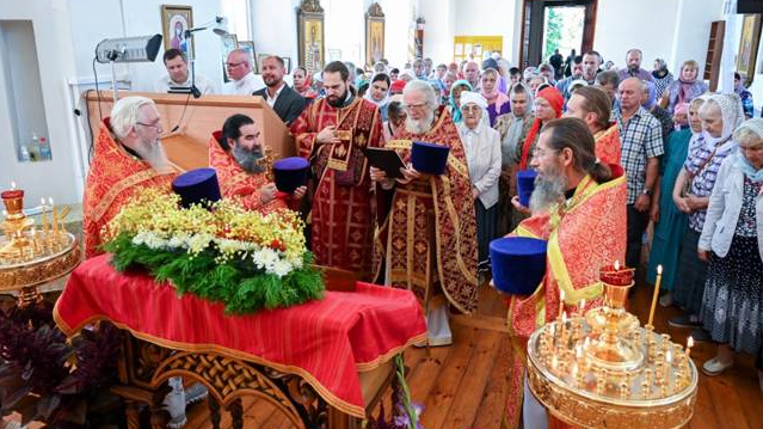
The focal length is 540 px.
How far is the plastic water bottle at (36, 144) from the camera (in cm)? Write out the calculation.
Opposite edges: (34, 131), (36, 161)
Actual size: about 30.1 cm
Apparent size = sqrt((36 - 34)^2 + (161 - 131)^2) = 30 px
Distance = focal length * actual size / apparent size = 540 * 30.1 / 30 = 541.8 cm
